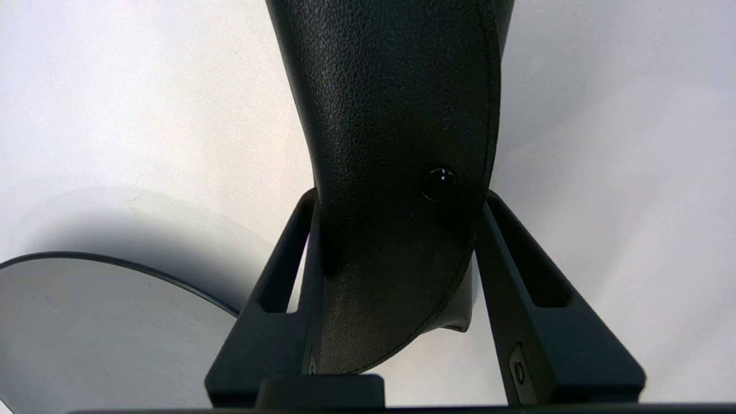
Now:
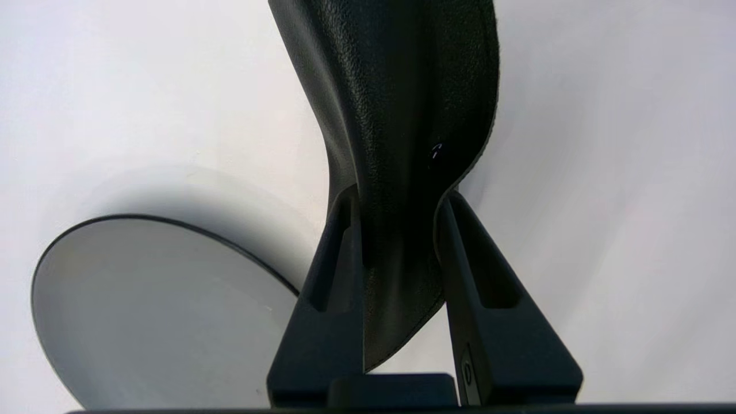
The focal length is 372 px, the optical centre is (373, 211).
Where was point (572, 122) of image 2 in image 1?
[598, 129]
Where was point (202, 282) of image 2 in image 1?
[162, 318]
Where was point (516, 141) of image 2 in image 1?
[526, 153]
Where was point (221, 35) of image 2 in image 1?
[146, 29]
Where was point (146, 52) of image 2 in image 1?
[54, 51]
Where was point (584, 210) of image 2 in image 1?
[609, 232]
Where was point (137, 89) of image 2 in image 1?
[52, 100]
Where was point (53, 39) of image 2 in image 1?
out of view
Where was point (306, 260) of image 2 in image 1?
hidden
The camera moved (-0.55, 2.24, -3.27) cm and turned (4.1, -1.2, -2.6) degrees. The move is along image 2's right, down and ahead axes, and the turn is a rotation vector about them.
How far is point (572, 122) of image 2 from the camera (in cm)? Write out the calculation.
Same point in image 1: (598, 129)
Lens distortion: small
With the camera's turn undone = (598, 129) rotated by (-4.1, 1.2, 2.6) degrees = (609, 166)
Parallax in y = 166 - 122 = 44 px
Pixels from centre = 166 - 211 = -45 px
Depth = (focal length * move down - pixels from centre * move ahead) / parallax = (372 * 2.24 - (-45) * (-3.27)) / 44 = (833.28 - 147.15) / 44 = 686.13 / 44 = 15.6 cm
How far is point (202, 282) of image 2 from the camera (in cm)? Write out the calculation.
Same point in image 1: (162, 318)
Lens distortion: small
With the camera's turn undone = (162, 318) rotated by (-4.1, 1.2, 2.6) degrees = (162, 336)
Parallax in y = 336 - 282 = 54 px
Pixels from centre = 336 - 211 = 125 px
Depth = (focal length * move down - pixels from centre * move ahead) / parallax = (372 * 2.24 - 125 * (-3.27)) / 54 = (833.28 - (-408.75)) / 54 = 1242.03 / 54 = 23.0 cm
